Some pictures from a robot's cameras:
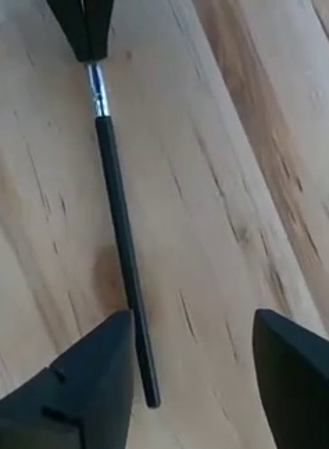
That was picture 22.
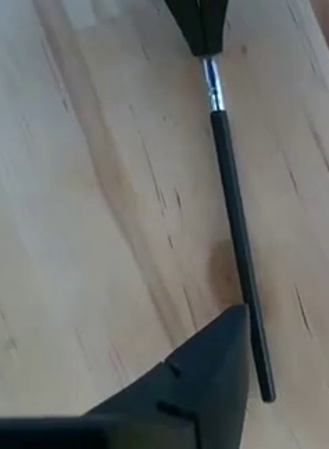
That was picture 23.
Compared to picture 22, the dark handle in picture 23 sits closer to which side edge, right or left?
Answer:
Right.
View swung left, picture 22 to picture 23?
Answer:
Yes.
